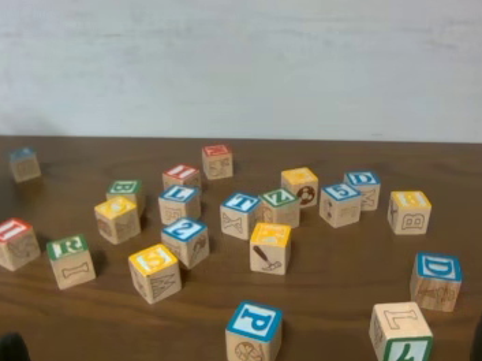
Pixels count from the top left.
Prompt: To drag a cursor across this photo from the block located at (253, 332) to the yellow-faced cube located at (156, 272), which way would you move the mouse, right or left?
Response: left

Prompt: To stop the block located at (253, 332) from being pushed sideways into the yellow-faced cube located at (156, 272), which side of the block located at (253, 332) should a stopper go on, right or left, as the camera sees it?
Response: left

